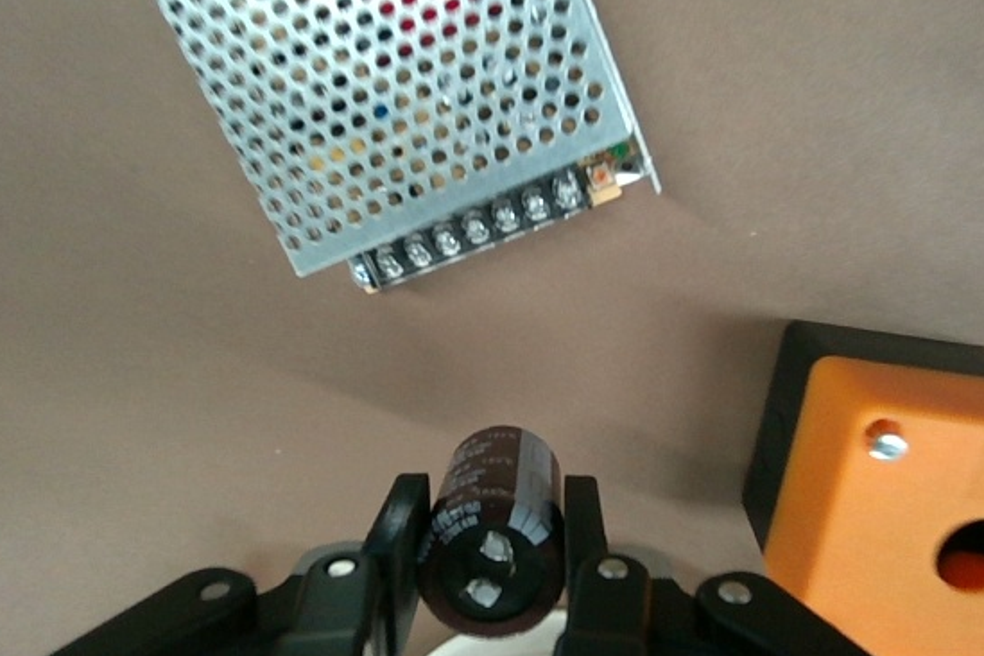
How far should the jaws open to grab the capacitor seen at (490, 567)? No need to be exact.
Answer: 26 millimeters
